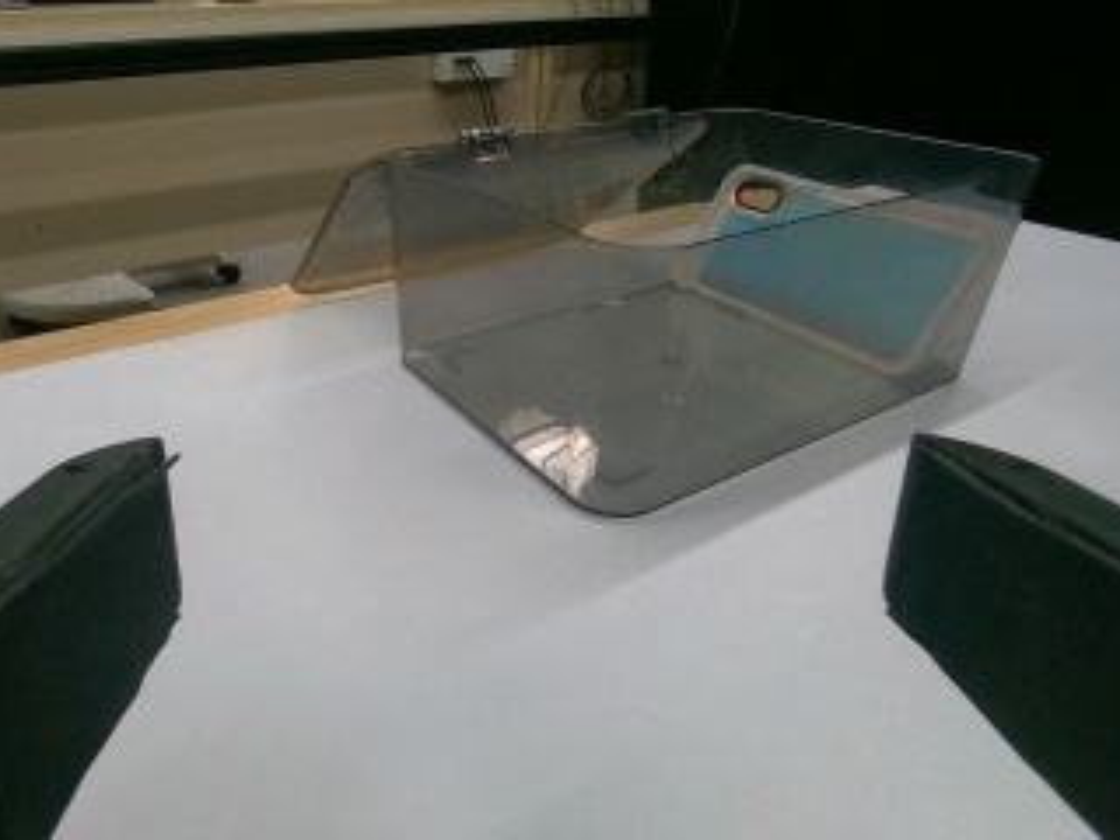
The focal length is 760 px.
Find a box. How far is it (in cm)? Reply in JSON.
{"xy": [687, 330], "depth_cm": 23.3}
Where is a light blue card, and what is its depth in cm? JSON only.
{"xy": [845, 271], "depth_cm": 26.1}
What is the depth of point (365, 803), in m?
0.18
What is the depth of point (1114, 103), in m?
0.84
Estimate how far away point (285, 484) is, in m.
0.29
